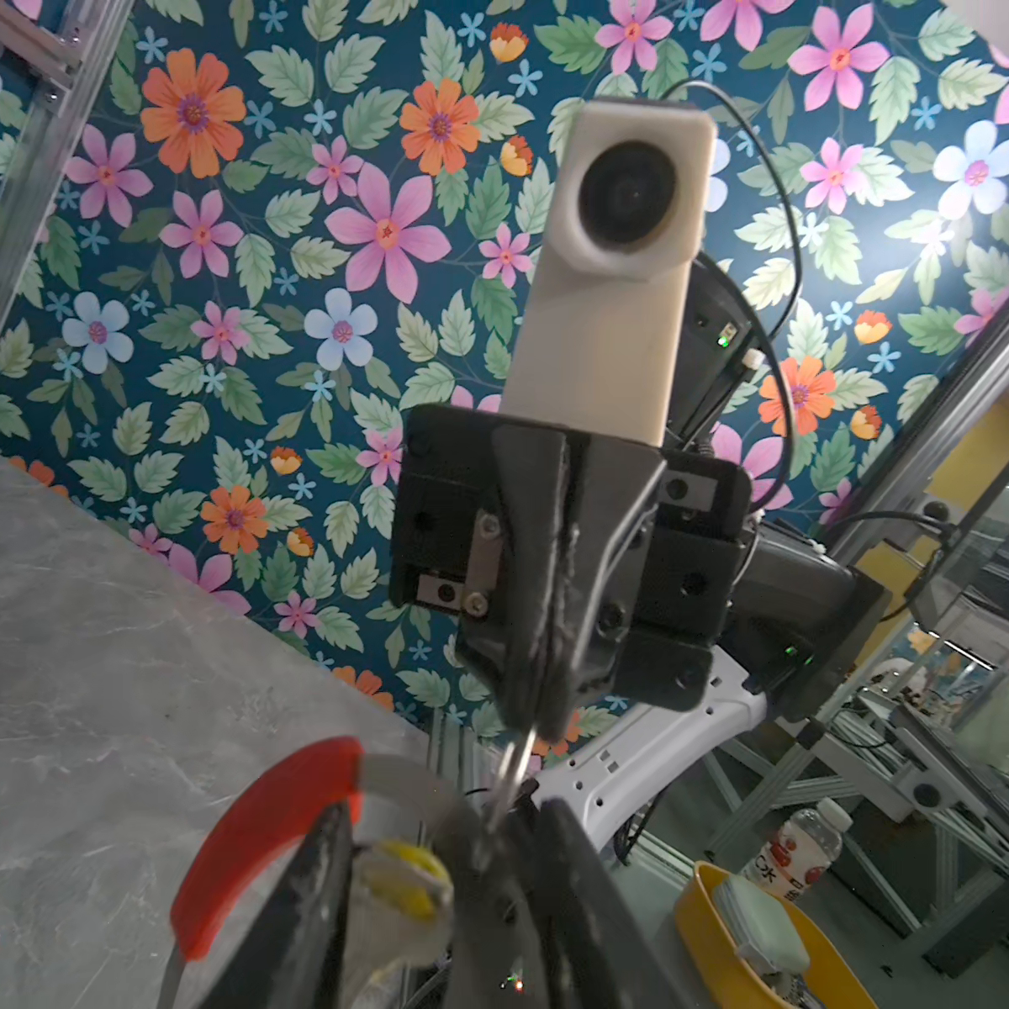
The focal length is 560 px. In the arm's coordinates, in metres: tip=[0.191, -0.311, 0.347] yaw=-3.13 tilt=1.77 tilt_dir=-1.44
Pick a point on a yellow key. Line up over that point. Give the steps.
Yellow key: pixel (406, 872)
Spot straight below the gripper: (442, 836)
Error right in the image ≈ -0.008 m
Error up in the image ≈ -0.015 m
Image right, in the arm's axes = (cos(yaw), sin(yaw)) = (cos(-3.13), sin(-3.13)) = (-1.000, -0.012)
Image up, in the arm's axes = (-sin(yaw), cos(yaw)) = (0.012, -1.000)
Move = error right · image right + error up · image up = -0.008 · (-1.000, -0.012) + (-0.015) · (0.012, -1.000) = (0.008, 0.015) m
Target = tip + move = (0.191, -0.311) + (0.008, 0.015) = (0.199, -0.296) m
Distance to move = √(0.008² + 0.015²) = 0.017 m
Lined up before moving (within 0.02 m)? 0.017 < 0.02, so yes
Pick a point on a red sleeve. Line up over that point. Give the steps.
Red sleeve: pixel (267, 838)
Spot straight below the gripper: (442, 836)
Error right in the image ≈ -0.023 m
Error up in the image ≈ 0.014 m
Image right, in the arm's axes = (cos(yaw), sin(yaw)) = (cos(-3.13), sin(-3.13)) = (-1.000, -0.012)
Image up, in the arm's axes = (-sin(yaw), cos(yaw)) = (0.012, -1.000)
Move = error right · image right + error up · image up = -0.023 · (-1.000, -0.012) + 0.014 · (0.012, -1.000) = (0.023, -0.014) m
Target = tip + move = (0.191, -0.311) + (0.023, -0.014) = (0.214, -0.325) m
Distance to move = √(0.023² + (-0.014)²) = 0.027 m
Lined up before moving (within 0.02 m)? 0.027 ≥ 0.02, so no
